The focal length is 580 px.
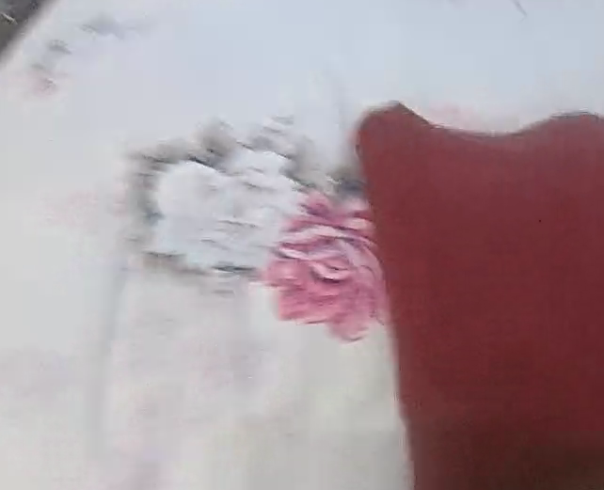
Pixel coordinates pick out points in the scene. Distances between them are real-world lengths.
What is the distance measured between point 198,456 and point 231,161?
259 mm

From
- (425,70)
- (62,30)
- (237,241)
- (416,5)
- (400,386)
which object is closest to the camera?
(400,386)

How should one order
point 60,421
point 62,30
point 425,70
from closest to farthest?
point 60,421
point 425,70
point 62,30

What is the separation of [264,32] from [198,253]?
0.37 metres

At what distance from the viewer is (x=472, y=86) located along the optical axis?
53.4 centimetres

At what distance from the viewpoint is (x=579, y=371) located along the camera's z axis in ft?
0.99

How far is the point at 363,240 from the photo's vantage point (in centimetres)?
40.2

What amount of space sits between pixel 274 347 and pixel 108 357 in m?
0.12

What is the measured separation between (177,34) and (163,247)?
405 mm

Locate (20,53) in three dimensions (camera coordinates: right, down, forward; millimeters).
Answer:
(-479, -338, 840)

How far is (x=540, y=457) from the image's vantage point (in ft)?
0.91

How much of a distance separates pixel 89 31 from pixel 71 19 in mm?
113

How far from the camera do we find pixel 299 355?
0.35 metres

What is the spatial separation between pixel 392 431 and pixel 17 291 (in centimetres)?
33.7

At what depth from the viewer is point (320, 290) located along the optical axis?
0.38 m

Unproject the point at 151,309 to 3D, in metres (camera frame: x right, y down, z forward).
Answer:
(-0.109, 0.041, 0.401)

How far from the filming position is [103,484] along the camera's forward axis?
322 mm

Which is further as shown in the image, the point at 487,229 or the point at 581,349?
the point at 487,229

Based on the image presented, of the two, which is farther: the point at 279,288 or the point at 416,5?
the point at 416,5

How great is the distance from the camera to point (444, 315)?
1.112 ft

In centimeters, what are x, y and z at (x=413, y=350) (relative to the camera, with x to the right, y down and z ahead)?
(6.4, 6.0, 32.0)

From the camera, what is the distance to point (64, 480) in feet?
1.08

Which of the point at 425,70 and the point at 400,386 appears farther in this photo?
the point at 425,70
